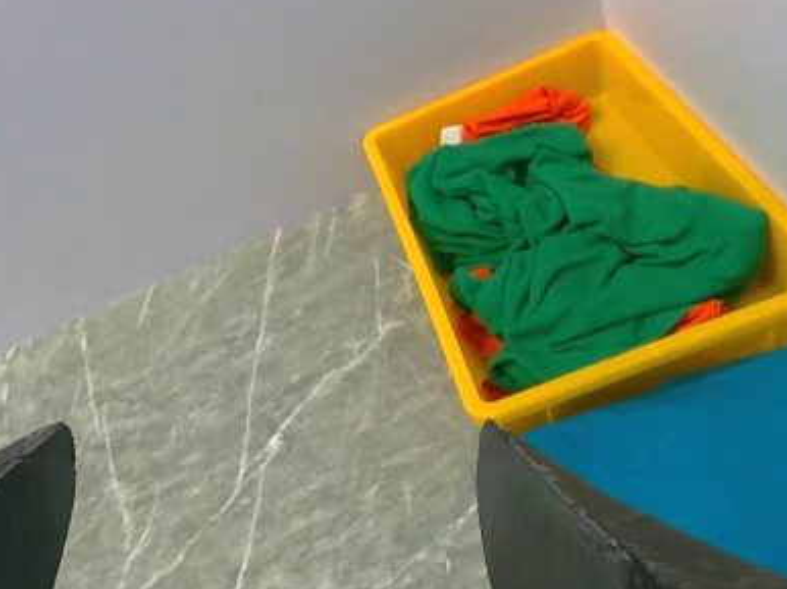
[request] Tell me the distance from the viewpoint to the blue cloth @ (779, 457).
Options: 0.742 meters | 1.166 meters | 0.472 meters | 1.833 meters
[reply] 0.472 meters
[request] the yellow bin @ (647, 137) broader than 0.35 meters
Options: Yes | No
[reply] No
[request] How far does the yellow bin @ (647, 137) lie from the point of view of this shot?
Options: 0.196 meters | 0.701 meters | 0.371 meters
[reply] 0.701 meters
